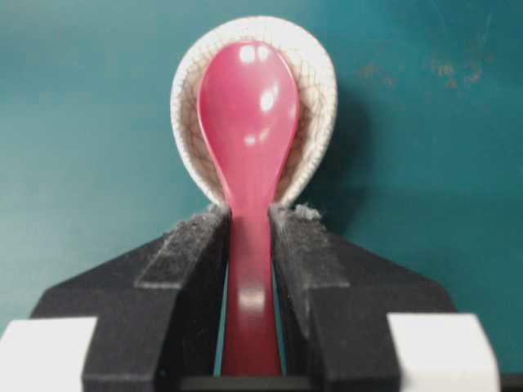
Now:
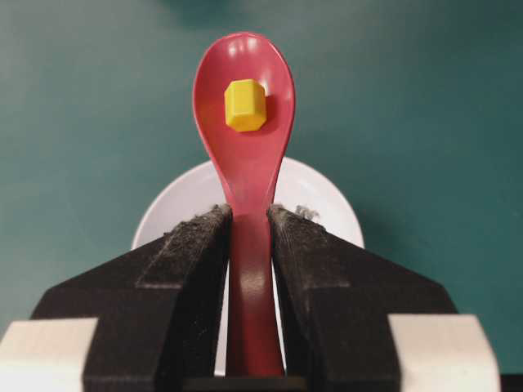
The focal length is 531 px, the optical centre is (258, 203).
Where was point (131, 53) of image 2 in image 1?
out of view
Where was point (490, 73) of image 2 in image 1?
out of view
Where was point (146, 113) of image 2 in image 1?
out of view
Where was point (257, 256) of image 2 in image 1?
moved
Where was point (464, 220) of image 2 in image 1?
out of view
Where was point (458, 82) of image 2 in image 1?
out of view
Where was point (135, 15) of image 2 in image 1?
out of view
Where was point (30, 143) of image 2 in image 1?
out of view
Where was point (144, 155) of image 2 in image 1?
out of view
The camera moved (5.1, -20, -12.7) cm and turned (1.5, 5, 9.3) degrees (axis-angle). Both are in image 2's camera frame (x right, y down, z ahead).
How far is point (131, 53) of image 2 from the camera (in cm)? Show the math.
In image 1: out of view, so can't triangulate
Depth by eye ~ 56.2 cm
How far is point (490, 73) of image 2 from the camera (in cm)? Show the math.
In image 1: out of view, so can't triangulate
Depth by eye ~ 49.1 cm
